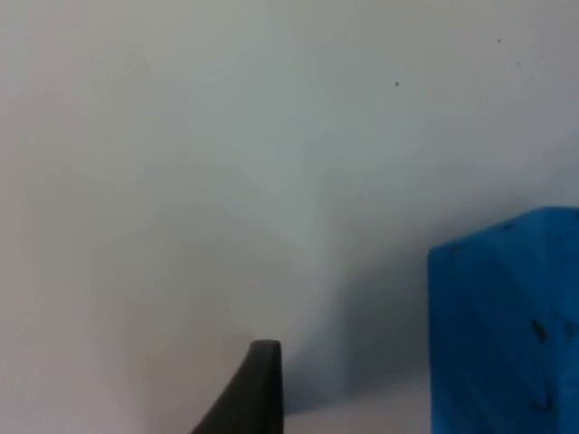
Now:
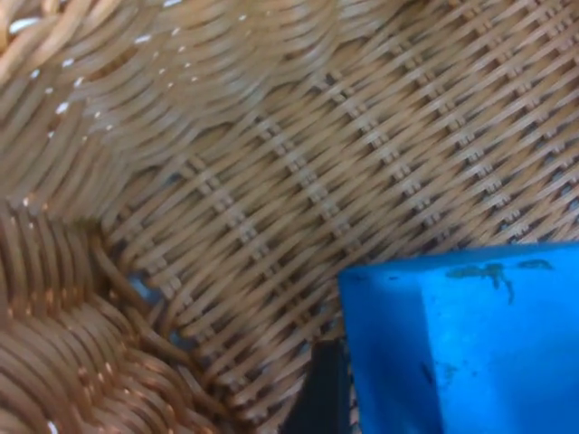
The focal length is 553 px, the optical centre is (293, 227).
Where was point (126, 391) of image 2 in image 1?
out of view
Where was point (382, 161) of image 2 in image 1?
out of view
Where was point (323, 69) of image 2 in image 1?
out of view
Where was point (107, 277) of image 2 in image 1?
out of view
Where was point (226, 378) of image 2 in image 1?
out of view
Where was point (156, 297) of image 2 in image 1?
out of view
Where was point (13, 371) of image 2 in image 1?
out of view
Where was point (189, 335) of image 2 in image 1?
out of view
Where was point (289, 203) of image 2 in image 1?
out of view
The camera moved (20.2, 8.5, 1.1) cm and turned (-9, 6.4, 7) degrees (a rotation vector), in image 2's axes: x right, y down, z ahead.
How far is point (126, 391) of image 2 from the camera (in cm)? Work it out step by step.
Same point in image 1: out of view, so can't triangulate
Depth by eye ≈ 12.5 cm
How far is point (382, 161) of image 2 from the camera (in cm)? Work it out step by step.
Same point in image 1: out of view, so can't triangulate
Depth by eye ≈ 15.9 cm
